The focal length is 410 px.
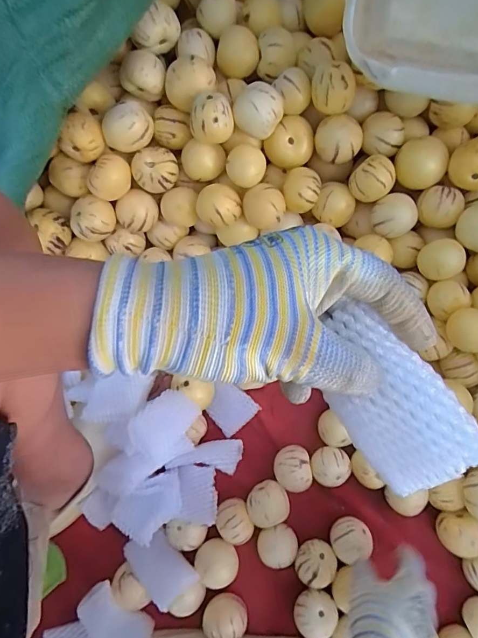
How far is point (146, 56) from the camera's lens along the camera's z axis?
511 millimetres

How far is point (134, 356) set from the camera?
175mm

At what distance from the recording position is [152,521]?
540 millimetres

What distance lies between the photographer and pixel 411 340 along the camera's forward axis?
206mm

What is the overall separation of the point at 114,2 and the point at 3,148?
7.59 inches

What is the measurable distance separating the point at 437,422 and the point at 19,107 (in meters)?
0.492

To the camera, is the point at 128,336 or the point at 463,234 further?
the point at 463,234

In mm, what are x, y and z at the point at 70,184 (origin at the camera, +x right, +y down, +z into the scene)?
(-220, -178, 550)

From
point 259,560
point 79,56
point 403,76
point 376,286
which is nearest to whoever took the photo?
point 376,286

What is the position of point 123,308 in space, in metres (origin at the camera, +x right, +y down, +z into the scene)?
(-0.045, -0.004, 0.164)

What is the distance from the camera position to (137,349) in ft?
0.559

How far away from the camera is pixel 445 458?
0.198 m

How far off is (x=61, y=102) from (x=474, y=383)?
59.2cm

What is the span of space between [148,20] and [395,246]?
0.414 meters

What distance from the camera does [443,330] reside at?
1.707 feet

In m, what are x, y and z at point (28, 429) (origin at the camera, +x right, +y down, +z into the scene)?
(-0.193, 0.101, 0.397)

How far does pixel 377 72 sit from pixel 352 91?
0.378ft

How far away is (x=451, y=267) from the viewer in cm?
50.4

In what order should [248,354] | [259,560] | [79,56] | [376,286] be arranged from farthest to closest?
[259,560] → [79,56] → [376,286] → [248,354]

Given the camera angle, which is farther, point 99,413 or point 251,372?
point 99,413

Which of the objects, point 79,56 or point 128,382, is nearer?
point 79,56

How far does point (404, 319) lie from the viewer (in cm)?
20.1

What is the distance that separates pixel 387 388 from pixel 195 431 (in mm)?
420
